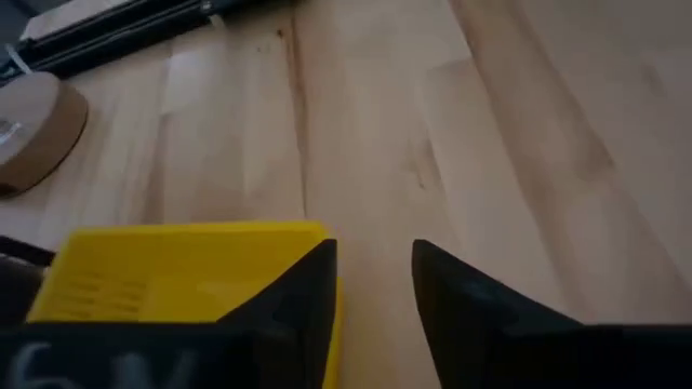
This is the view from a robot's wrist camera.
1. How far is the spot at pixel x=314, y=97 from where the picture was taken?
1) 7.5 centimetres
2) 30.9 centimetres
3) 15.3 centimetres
2)
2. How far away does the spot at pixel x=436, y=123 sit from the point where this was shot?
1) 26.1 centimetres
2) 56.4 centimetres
1)
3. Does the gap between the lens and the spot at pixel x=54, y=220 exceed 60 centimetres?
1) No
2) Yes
1)
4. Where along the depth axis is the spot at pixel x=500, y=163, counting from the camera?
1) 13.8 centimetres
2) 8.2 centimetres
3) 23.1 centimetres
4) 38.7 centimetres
3)
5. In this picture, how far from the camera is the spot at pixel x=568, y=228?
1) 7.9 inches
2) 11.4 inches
1)
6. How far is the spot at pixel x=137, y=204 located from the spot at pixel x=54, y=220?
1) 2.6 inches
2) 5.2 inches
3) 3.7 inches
3)
